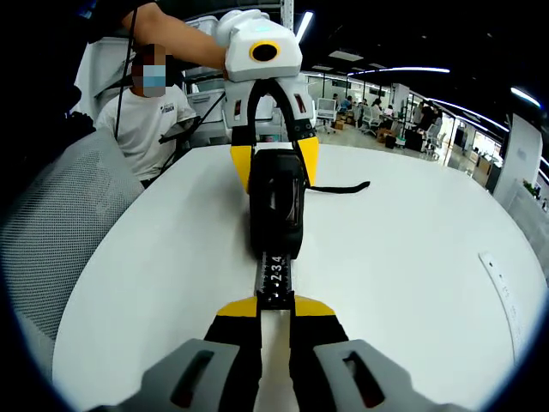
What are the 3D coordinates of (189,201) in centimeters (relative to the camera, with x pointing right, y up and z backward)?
(-13.1, 1.5, -24.8)

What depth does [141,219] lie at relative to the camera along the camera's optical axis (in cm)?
21.1

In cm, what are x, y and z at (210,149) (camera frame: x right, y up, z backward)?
(-18.4, 17.1, -45.8)

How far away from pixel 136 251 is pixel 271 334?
0.174 metres

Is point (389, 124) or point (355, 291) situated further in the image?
point (389, 124)

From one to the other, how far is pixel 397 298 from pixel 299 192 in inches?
5.19

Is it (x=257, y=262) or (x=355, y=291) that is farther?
(x=257, y=262)

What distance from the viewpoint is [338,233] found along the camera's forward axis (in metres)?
0.197

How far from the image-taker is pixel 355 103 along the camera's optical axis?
182.12 inches

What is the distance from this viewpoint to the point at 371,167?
368 mm

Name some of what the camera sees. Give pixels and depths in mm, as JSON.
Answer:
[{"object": "case", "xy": [276, 202], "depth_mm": 137}, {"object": "blade", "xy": [276, 273], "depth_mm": 140}]

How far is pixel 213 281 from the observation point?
145mm

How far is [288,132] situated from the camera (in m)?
0.170

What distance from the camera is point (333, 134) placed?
3806 millimetres

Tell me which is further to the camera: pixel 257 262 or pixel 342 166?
pixel 342 166

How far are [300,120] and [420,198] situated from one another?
0.912ft

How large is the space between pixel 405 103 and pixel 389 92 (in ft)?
4.527

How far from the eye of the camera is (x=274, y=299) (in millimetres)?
120
